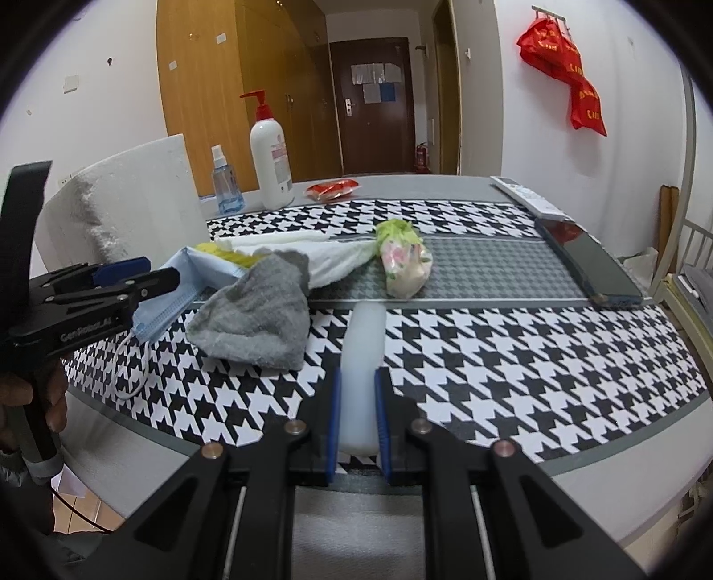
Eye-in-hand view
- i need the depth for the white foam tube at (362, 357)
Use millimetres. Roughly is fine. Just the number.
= 128
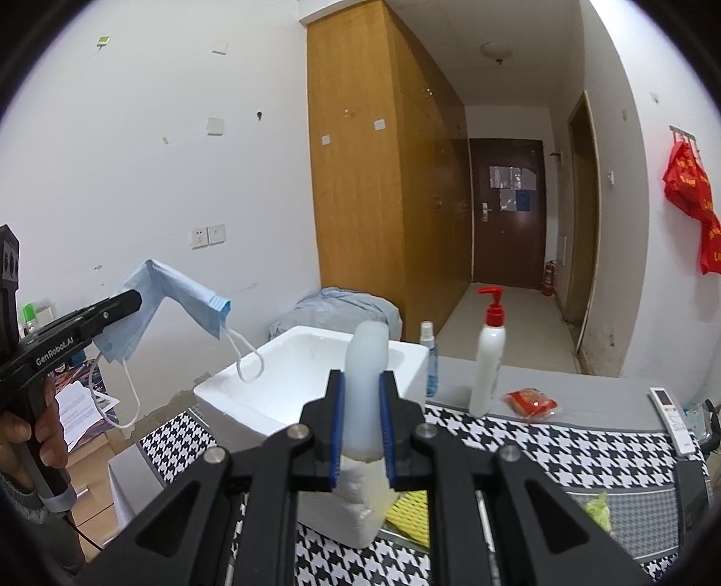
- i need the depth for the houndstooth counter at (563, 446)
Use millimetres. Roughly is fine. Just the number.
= 279
